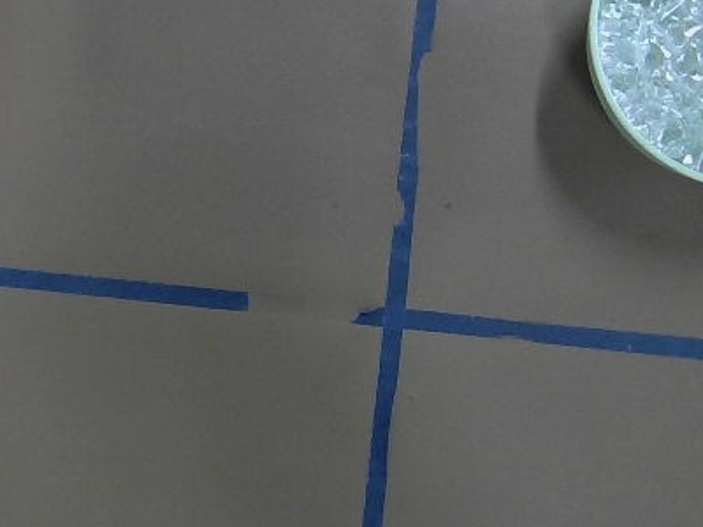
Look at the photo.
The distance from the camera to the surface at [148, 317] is 0.40 m.
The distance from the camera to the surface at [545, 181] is 0.40 m.
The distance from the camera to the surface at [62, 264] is 0.40 m.
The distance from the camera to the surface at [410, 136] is 0.40 m.
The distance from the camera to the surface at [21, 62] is 0.40 m.
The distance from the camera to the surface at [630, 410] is 0.40 m.
